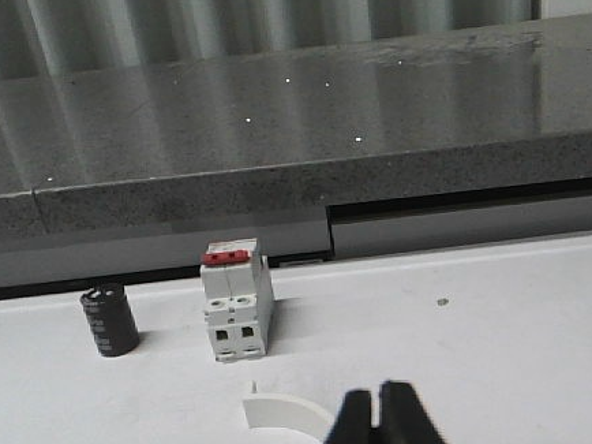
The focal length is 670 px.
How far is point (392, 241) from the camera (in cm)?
59.6
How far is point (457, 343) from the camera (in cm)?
45.9
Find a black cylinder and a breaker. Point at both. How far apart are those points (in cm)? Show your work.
Black cylinder: at (104, 305), depth ~ 47.5 cm
Breaker: at (235, 273), depth ~ 45.6 cm
Offset across the image ~ 9.8 cm
Depth offset = 47.5 - 45.6 = 1.9 cm
Distance = sqrt(offset across the image**2 + depth offset**2) = sqrt(9.8**2 + 1.9**2) = 10.0 cm
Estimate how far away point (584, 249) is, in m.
0.562
